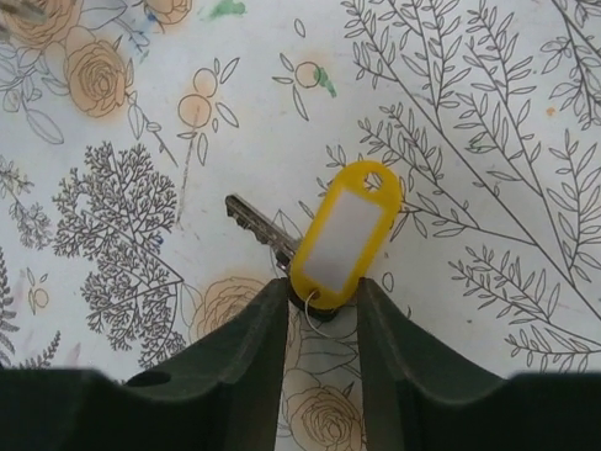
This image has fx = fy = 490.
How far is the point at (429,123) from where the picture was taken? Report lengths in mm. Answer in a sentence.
The distance between the lens and the point at (429,123) is 140 mm.

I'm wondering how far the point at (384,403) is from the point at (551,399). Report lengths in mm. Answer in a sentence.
A straight line from the point at (551,399) to the point at (384,403) would be 48 mm long.

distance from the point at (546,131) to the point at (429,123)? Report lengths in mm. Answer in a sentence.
Going straight from the point at (546,131) to the point at (429,123) covers 32 mm.

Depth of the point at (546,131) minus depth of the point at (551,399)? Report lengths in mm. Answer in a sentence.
The range offset of the point at (546,131) beyond the point at (551,399) is 98 mm.

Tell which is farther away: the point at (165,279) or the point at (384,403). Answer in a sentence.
Between the point at (384,403) and the point at (165,279), the one that lies farther from the camera is the point at (165,279).

